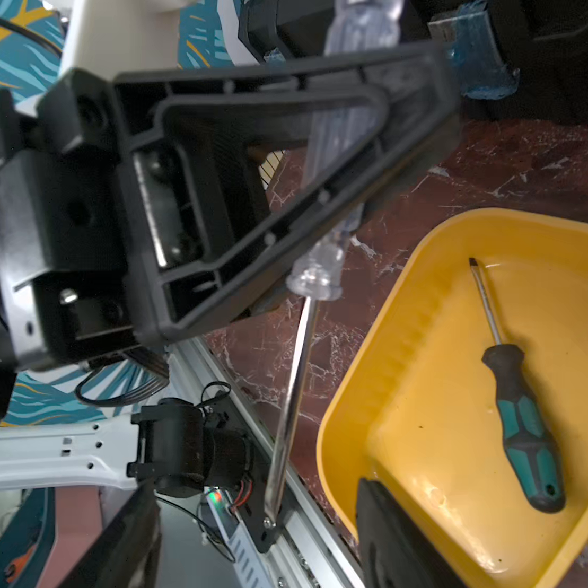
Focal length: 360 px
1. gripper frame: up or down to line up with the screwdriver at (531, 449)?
Move down.
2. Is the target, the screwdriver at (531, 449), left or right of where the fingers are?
From what I can see, right.
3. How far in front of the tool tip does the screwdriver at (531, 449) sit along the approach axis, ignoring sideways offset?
Approximately 4.0 in.
